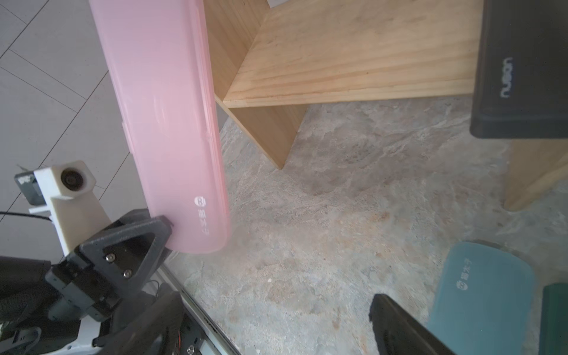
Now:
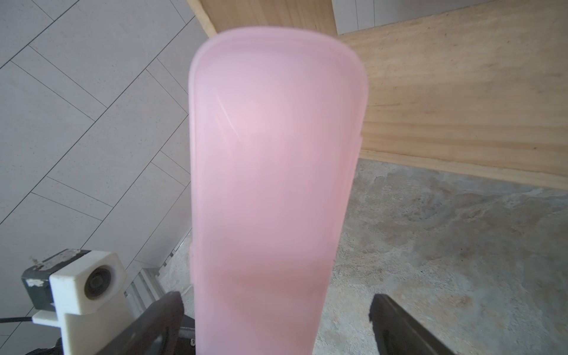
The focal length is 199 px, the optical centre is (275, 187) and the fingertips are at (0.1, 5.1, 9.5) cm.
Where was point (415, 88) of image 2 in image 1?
[312, 44]
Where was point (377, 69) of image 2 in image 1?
[292, 33]
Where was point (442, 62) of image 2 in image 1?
[332, 20]
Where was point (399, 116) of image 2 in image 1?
[299, 67]
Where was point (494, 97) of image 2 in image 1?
[355, 42]
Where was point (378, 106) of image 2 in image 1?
[288, 63]
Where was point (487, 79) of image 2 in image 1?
[354, 29]
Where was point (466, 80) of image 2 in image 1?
[342, 32]
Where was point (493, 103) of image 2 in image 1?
[354, 46]
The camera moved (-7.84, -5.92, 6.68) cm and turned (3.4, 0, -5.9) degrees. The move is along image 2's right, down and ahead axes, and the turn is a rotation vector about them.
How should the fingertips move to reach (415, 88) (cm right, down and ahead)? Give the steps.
Same point in image 1: (312, 44)
Lens distortion: small
Corrected for the turn = (312, 44) rotated by (-3.4, 0, 5.9) degrees = (324, 65)
Disparity in x = 324 − 415 = -91 px
Pixels from centre = 324 − 275 = 49 px
Depth = (focal length × move right − pixels from centre × move ahead) / disparity = (199 × (-7.84) − 49 × 6.68) / (-91) = (-1560.16 − 327.32) / (-91) = -1887.48 / (-91) = 20.7 cm
Right of the camera ≈ 14.5 cm
Down from the camera ≈ -9.7 cm
From the fingertips = (right, down, depth) − fingertips = (14.5, -9.7, 20.7) − (0.1, 5.1, 9.5) = (14.4, -14.8, 11.2) cm
Between the fingers? no
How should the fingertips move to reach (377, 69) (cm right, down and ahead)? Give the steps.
Same point in image 1: (292, 33)
Lens distortion: small
Corrected for the turn = (292, 33) rotated by (-3.4, 0, 5.9) degrees = (306, 53)
Disparity in x = 306 − 377 = -71 px
Pixels from centre = 306 − 275 = 31 px
Depth = (focal length × move right − pixels from centre × move ahead) / disparity = (199 × (-7.84) − 31 × 6.68) / (-71) = (-1560.16 − 207.08) / (-71) = -1767.24 / (-71) = 24.9 cm
Right of the camera ≈ 12.8 cm
Down from the camera ≈ -13.8 cm
From the fingertips = (right, down, depth) − fingertips = (12.8, -13.8, 24.9) − (0.1, 5.1, 9.5) = (12.7, -18.9, 15.4) cm
Between the fingers? no
